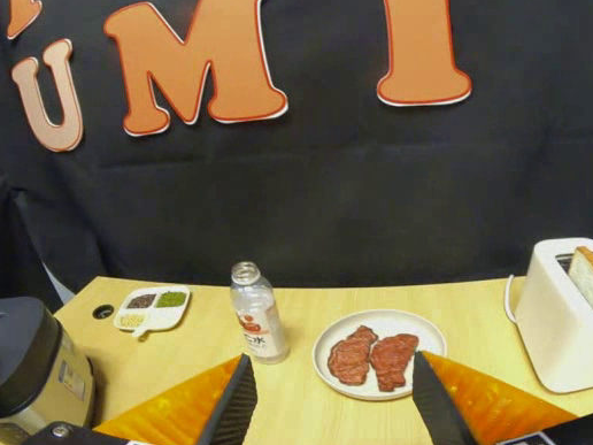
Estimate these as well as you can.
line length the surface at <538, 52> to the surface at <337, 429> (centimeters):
74
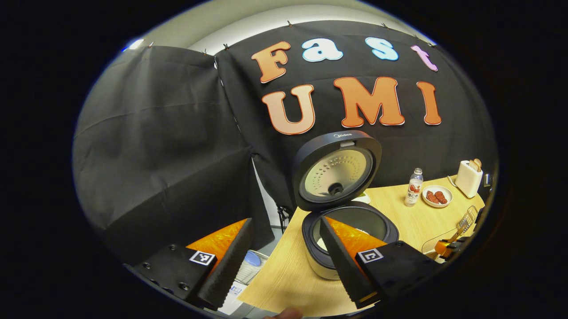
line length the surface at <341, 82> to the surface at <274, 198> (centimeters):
108
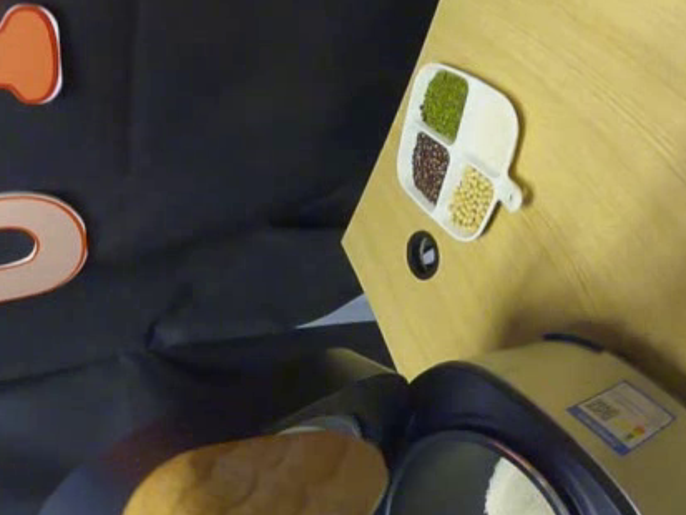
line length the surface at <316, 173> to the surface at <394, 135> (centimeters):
13
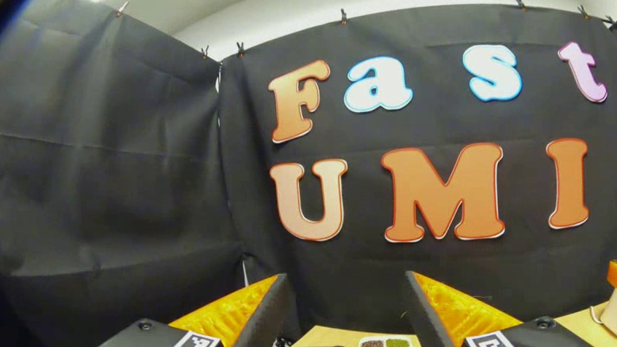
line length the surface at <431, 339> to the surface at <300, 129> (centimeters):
89
